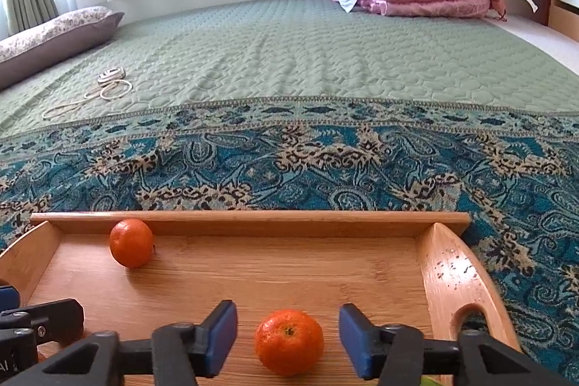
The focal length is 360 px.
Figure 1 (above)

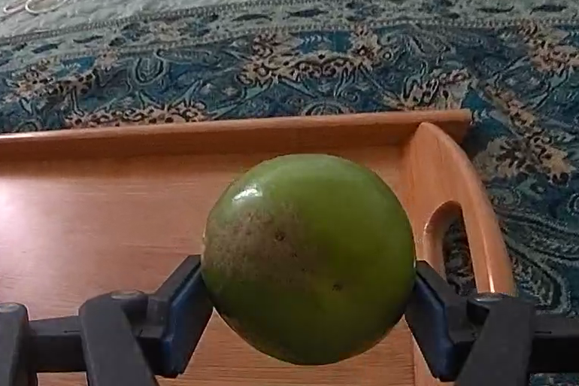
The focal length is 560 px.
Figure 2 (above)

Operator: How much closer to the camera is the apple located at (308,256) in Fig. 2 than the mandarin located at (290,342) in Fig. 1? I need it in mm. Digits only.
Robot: 64
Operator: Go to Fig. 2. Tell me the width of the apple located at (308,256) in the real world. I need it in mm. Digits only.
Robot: 45
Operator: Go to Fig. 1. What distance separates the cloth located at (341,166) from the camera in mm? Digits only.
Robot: 332
